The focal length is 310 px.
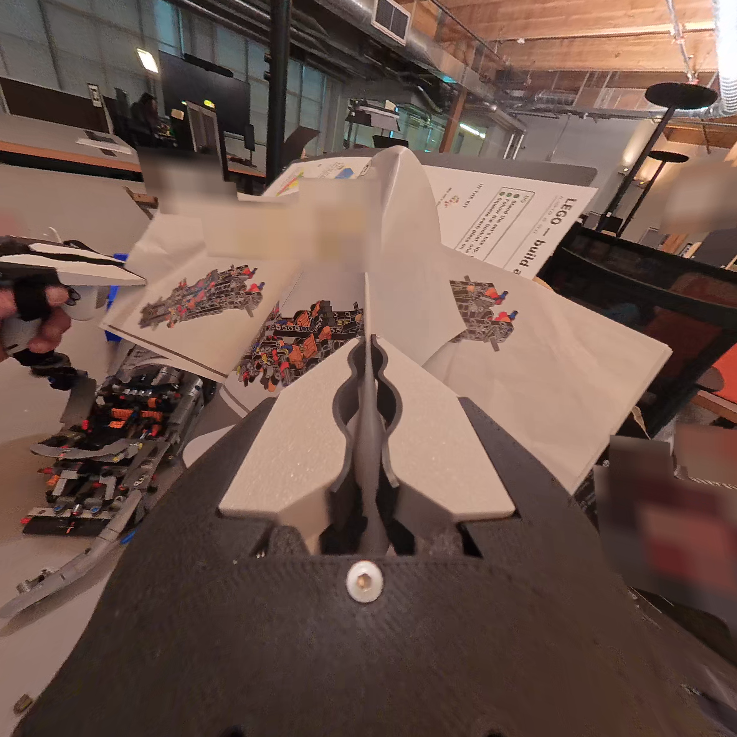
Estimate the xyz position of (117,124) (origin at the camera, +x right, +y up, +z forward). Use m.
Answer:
(-3.701, 3.588, 4.555)

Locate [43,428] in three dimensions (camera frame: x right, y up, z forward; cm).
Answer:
(-40.7, -7.6, 38.7)

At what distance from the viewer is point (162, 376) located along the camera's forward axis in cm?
40.3

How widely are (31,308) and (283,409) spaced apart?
342mm

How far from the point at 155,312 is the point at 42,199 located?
1.19 meters

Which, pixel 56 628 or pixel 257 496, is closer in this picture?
pixel 257 496

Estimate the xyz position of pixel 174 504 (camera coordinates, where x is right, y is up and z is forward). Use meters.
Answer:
(-0.041, -0.029, 0.065)

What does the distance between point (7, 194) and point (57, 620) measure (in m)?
1.32

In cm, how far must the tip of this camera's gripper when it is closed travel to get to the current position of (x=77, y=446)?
36.8

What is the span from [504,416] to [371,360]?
0.10m

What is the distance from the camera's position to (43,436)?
1.242ft

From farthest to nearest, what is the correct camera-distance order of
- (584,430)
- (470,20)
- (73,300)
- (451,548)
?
(470,20) > (73,300) > (584,430) > (451,548)

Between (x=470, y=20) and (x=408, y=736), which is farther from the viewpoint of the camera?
(x=470, y=20)

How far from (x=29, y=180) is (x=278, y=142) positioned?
96.7 cm

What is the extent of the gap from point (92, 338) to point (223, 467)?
0.65 metres

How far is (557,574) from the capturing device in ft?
0.18

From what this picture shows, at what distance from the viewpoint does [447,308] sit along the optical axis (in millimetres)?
194

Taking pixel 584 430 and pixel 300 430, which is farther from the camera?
pixel 584 430

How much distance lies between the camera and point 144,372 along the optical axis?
1.323 feet

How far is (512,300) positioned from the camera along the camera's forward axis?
0.692ft

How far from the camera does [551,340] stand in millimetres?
194

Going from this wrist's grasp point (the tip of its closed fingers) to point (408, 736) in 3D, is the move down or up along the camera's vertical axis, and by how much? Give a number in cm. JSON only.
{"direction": "down", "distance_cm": 5.8}

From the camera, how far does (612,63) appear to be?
14.924 ft

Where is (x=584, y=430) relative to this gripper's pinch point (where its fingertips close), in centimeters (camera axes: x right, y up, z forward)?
(11.9, -4.9, 1.9)

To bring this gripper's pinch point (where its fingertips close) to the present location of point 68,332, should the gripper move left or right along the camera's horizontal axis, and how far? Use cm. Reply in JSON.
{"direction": "left", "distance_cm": 52.6}

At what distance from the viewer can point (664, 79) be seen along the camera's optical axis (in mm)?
4441

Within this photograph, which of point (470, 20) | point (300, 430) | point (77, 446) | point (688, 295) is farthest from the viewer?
point (470, 20)
